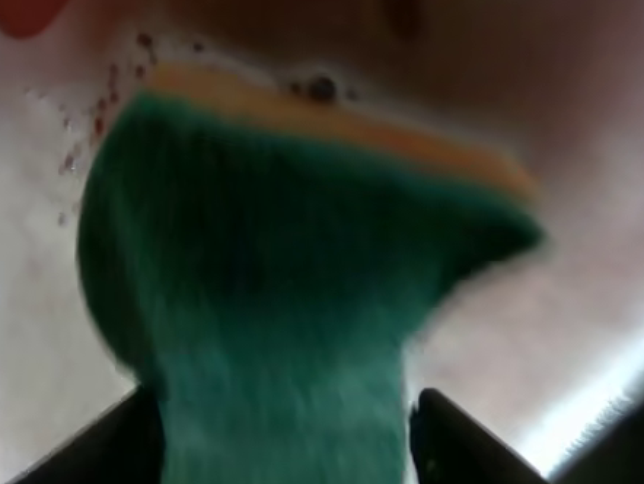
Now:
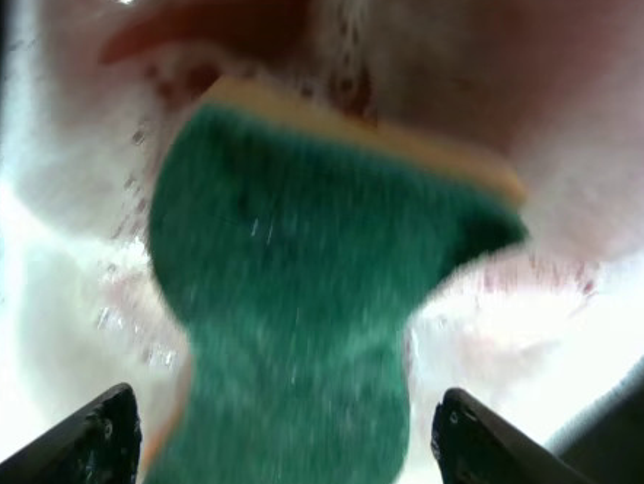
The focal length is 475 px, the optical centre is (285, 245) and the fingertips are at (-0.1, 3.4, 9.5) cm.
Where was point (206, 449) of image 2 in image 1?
out of view
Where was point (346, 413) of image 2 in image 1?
[336, 454]
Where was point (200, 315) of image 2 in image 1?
[149, 353]
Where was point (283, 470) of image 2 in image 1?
out of view
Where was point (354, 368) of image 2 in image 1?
[345, 403]
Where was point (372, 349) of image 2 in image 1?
[364, 381]
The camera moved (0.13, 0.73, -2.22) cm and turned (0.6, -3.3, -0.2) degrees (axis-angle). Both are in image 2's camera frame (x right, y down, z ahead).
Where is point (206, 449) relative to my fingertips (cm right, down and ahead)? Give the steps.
In image 1: out of view, so can't triangulate
Depth ≈ 13.8 cm
Right of the camera = (x - centre x) × depth / focal length = (206 - 285) × 13.8 / 475 = -2.3 cm
Down from the camera = (y - centre y) × depth / focal length = (449 - 245) × 13.8 / 475 = 5.9 cm
Offset = (right, down, depth) - fingertips = (-2.3, 5.9, 13.8) - (-0.1, 3.4, 9.5) = (-2.2, 2.5, 4.3) cm
Would the fingertips close on that exact spot? no
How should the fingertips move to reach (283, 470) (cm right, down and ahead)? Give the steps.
In image 1: out of view, so can't triangulate
Depth ≈ 14.0 cm
Right of the camera = (x - centre x) × depth / focal length = (283 - 285) × 14.0 / 475 = -0.1 cm
Down from the camera = (y - centre y) × depth / focal length = (470 - 245) × 14.0 / 475 = 6.6 cm
Offset = (right, down, depth) - fingertips = (-0.1, 6.6, 14.0) - (-0.1, 3.4, 9.5) = (0.0, 3.2, 4.5) cm
Would the fingertips close on that exact spot? no
